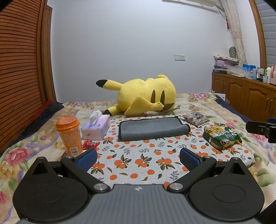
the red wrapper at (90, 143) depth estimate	46 centimeters
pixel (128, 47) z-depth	163 centimeters
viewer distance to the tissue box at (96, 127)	50 centimeters
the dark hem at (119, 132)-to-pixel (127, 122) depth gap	14 centimeters
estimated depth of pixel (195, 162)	10 centimeters
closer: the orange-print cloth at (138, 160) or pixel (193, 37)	the orange-print cloth at (138, 160)
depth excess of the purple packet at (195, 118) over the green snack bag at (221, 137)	21 centimeters
